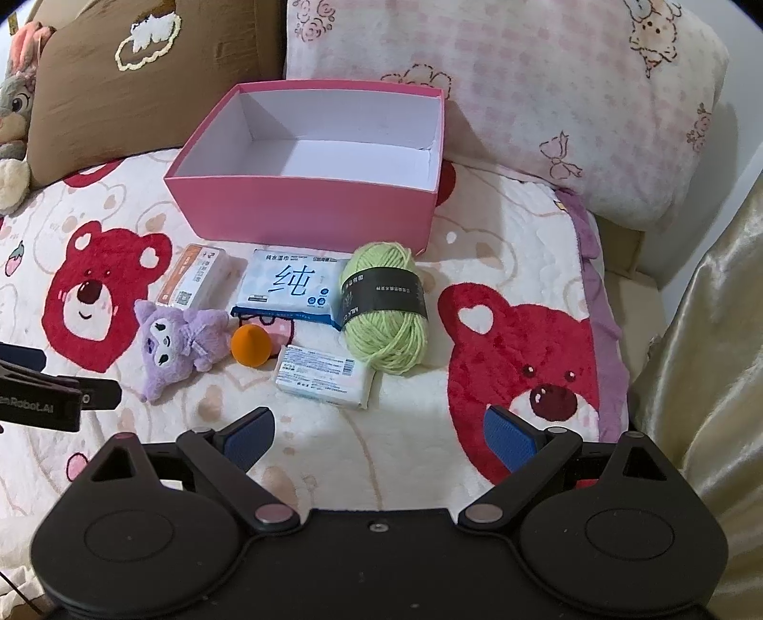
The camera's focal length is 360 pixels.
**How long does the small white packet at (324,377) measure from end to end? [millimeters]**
87 millimeters.

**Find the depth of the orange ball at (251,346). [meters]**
It's about 0.311 meters away.

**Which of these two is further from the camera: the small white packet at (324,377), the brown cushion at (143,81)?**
The brown cushion is more distant.

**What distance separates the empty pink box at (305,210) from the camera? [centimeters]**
33.1 centimeters from the camera.

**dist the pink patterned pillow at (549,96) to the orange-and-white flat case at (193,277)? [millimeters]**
I'd say 478 millimeters.

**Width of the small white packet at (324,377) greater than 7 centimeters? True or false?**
False.

